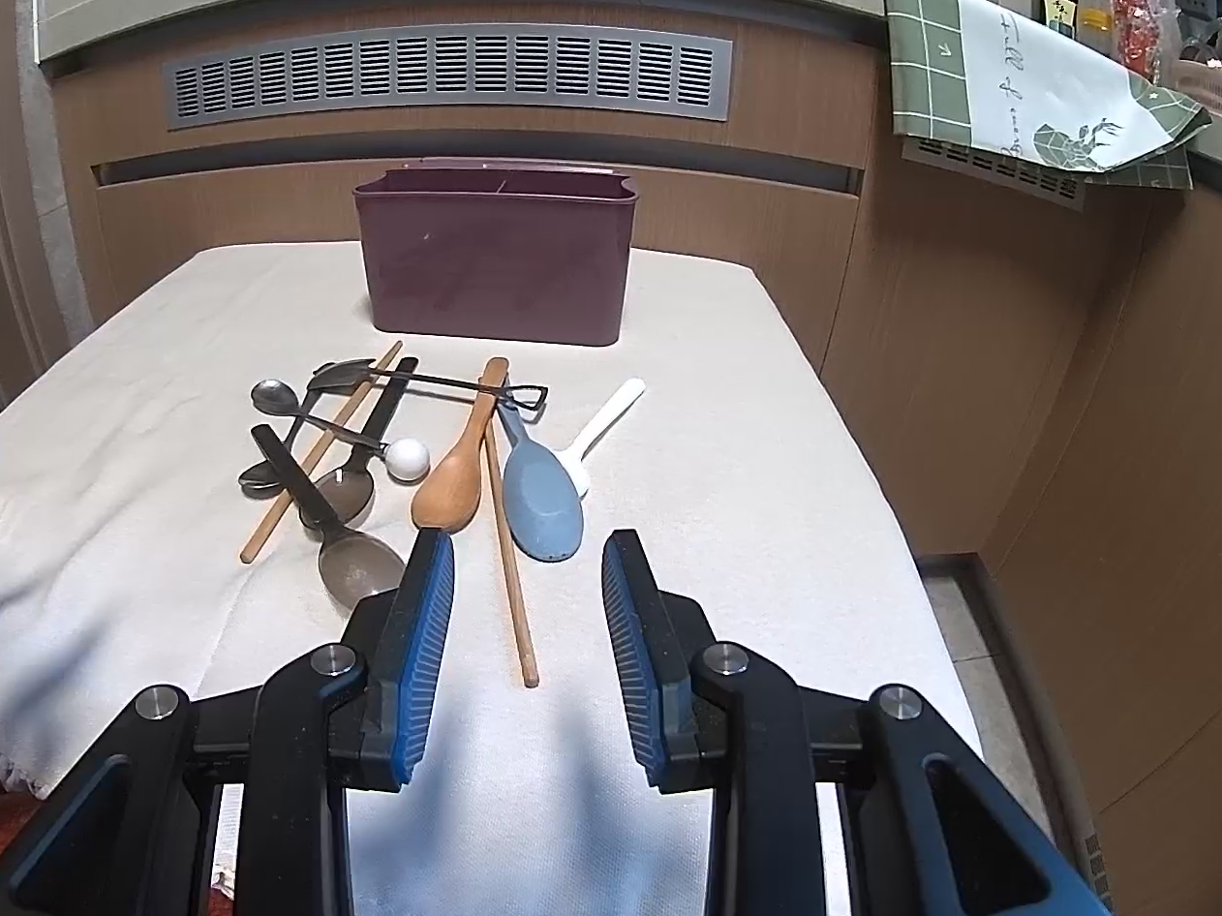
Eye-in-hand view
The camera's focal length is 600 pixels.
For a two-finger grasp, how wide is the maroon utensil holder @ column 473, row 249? 18.0 centimetres
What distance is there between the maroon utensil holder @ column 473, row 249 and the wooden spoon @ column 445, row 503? 18.5 centimetres
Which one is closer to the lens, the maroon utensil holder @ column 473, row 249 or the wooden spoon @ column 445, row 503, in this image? the wooden spoon
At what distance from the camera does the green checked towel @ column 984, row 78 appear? 38.5 centimetres
